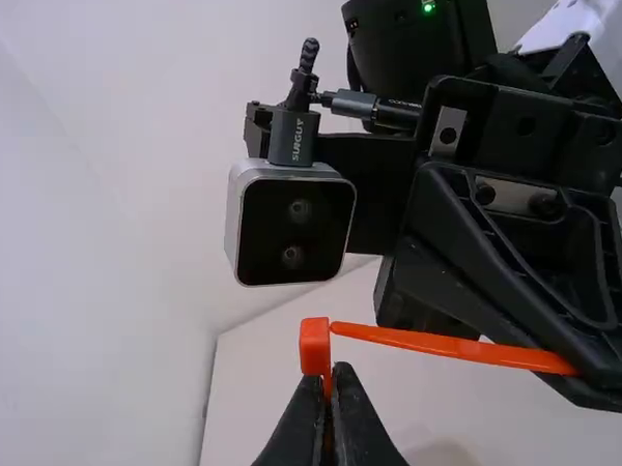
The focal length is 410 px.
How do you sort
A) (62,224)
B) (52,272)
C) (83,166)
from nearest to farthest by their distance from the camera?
(52,272), (62,224), (83,166)

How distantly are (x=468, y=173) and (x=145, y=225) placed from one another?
0.829m

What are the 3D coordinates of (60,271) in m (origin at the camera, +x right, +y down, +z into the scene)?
(-0.367, 0.057, 0.604)

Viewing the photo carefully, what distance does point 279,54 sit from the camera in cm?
77.1

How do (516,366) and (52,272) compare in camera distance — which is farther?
(52,272)

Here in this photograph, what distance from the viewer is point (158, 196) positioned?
0.838 m

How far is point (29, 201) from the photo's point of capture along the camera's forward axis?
61.5 centimetres

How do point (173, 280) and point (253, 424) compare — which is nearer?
point (253, 424)

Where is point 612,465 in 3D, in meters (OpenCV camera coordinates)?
(0.302, 0.233, 0.386)

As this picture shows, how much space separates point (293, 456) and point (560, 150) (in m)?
0.132

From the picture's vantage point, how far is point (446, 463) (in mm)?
462

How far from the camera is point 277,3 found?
0.741 m

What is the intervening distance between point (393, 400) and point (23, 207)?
0.605 metres

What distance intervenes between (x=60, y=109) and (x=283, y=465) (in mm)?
876

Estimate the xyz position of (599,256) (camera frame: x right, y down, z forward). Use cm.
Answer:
(7.7, 0.6, 10.4)

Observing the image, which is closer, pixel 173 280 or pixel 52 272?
pixel 52 272

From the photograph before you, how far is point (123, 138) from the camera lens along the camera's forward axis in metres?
0.789

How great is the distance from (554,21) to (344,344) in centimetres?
60.5

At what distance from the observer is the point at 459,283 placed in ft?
0.369

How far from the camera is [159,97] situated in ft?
2.535

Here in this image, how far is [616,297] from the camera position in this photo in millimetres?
96

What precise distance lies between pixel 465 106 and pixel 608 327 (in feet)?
0.285

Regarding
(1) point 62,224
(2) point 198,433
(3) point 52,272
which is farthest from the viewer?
(2) point 198,433
